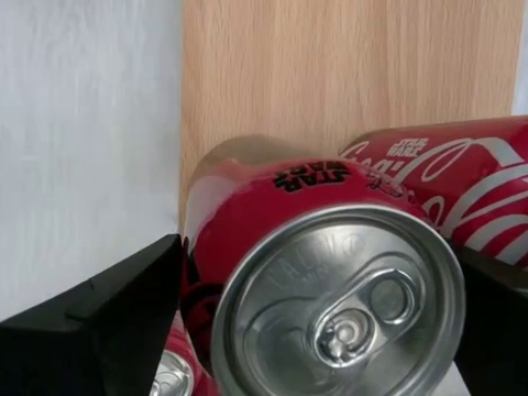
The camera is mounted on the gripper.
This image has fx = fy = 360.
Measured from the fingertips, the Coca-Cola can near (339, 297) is 3.5 cm away.
